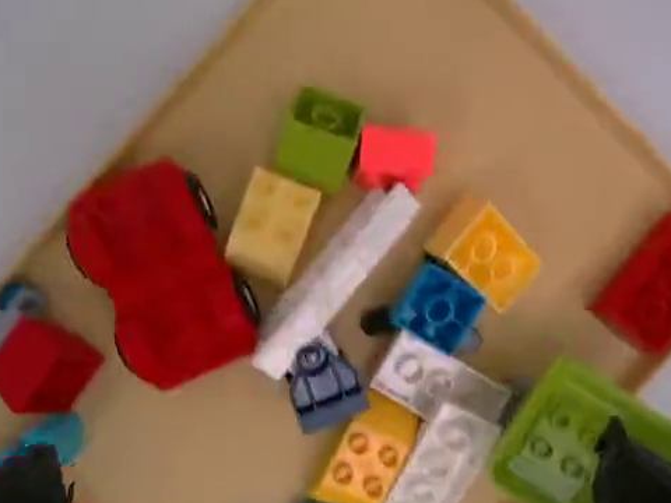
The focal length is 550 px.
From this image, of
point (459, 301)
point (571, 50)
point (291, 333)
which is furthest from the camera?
point (571, 50)

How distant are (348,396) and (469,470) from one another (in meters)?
0.073

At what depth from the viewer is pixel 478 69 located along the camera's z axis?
0.268 m

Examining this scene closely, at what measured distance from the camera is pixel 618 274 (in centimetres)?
27.6

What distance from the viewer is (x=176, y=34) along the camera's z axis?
10.25 inches

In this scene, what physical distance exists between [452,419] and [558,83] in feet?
0.564

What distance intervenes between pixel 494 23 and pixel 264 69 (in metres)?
0.113

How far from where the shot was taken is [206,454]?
0.268m

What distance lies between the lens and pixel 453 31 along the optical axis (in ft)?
0.875

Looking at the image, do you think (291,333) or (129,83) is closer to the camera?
(291,333)

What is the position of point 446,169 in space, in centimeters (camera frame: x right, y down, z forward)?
(5.4, -4.0, 27.0)

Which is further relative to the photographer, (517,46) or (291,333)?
(517,46)

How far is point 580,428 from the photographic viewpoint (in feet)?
0.827

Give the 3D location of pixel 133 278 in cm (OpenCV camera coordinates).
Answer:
(-8.8, 1.2, 23.6)

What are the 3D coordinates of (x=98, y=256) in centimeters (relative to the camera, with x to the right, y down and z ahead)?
(-10.2, 0.2, 23.3)

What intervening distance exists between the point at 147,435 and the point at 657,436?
0.235 m

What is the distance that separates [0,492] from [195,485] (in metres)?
0.213

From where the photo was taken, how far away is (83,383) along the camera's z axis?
255mm

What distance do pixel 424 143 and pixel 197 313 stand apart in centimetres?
12.3

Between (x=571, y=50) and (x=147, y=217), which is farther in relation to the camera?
(x=571, y=50)

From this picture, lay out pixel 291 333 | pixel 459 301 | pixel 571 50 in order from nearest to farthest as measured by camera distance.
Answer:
pixel 291 333 < pixel 459 301 < pixel 571 50

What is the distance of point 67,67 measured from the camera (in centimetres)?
25.8

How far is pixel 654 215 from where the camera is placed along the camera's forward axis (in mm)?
279
